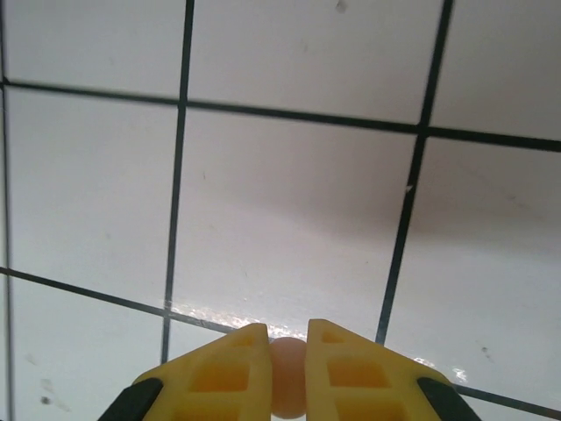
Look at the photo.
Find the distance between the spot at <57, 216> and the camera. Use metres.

0.177 metres

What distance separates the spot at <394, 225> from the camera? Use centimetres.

13.7 centimetres

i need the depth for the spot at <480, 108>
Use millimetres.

123 millimetres

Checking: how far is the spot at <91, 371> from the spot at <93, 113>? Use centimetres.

13.7 centimetres

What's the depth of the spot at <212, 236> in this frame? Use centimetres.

15.7 centimetres

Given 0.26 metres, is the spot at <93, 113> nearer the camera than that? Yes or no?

yes

